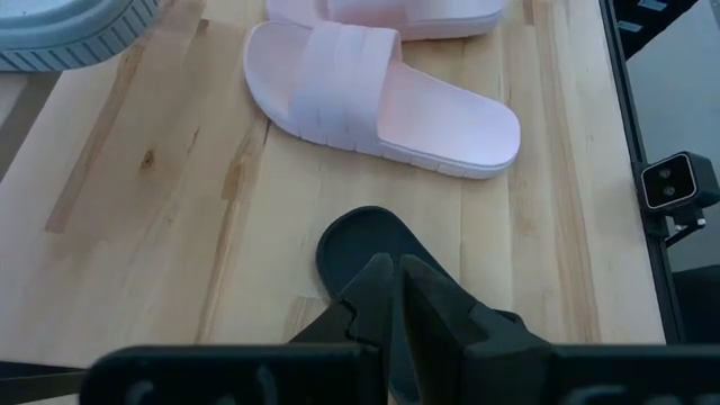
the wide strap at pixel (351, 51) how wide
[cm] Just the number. 6.8
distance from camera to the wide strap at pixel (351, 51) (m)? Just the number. 0.286
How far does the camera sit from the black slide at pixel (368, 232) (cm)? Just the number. 27.0
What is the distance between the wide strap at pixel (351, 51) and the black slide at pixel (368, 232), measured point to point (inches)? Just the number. 5.6
